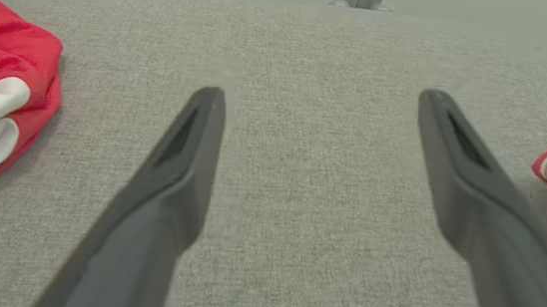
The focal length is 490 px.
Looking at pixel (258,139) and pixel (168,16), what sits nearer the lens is pixel (258,139).
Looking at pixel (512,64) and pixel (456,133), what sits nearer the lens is pixel (456,133).
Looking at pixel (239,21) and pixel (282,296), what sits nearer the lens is pixel (282,296).
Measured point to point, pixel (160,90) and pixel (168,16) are 0.097 m apart.
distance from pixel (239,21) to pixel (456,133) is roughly 0.299 m
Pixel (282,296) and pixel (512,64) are 0.278 m apart.
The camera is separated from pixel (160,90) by 0.286 m.
